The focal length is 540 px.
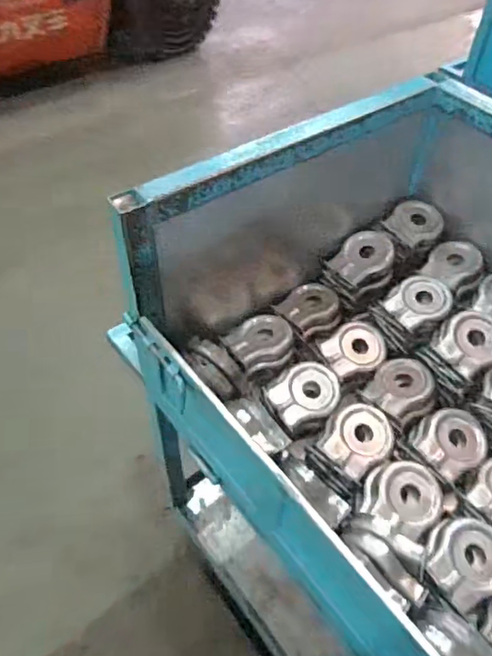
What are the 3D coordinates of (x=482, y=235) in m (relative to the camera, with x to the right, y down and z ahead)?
(0.455, -0.179, 1.033)

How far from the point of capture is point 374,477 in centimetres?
81.3

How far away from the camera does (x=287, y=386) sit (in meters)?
0.899

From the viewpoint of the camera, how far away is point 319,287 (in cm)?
103.0

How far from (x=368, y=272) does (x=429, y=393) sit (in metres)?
0.250

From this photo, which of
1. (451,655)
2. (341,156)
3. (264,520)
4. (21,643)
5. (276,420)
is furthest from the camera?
(21,643)

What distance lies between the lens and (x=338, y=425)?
2.830ft

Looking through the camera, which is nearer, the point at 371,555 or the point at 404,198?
the point at 371,555

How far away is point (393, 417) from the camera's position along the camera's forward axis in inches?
34.10

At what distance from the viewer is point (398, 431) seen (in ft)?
2.837

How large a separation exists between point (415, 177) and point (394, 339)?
13.67 inches

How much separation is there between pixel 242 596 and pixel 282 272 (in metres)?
0.767

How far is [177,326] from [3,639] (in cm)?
133.8

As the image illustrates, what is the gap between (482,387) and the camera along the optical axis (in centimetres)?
88.1

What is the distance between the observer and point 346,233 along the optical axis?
1065mm

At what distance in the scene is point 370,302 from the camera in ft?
3.305

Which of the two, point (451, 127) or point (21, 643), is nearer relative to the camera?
point (451, 127)

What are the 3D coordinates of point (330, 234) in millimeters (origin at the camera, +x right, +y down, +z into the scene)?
(165, -183, 1055)

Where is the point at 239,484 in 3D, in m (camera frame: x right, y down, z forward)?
(-0.010, 0.232, 0.814)

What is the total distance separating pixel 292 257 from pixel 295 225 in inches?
2.58

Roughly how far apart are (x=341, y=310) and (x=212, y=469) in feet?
1.244

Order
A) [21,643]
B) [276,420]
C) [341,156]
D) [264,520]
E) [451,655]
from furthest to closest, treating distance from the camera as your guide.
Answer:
[21,643], [341,156], [276,420], [264,520], [451,655]
